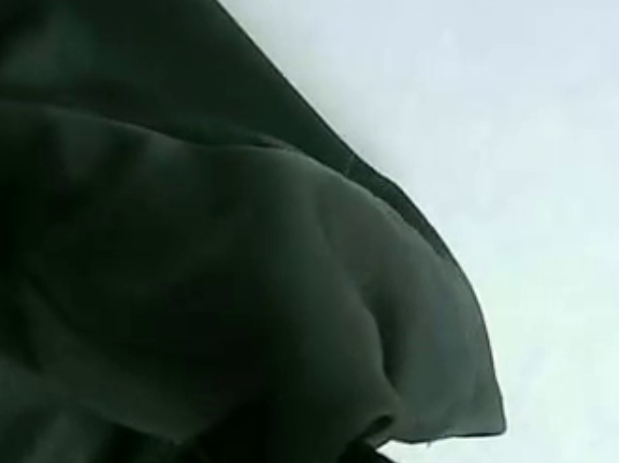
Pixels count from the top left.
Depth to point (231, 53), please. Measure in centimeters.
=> 20.1
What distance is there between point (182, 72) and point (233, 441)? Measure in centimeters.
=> 10.0
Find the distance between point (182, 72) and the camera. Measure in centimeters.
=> 19.8
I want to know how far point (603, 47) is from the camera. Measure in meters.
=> 0.257
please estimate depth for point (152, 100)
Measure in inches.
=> 7.6
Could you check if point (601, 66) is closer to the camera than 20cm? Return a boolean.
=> false
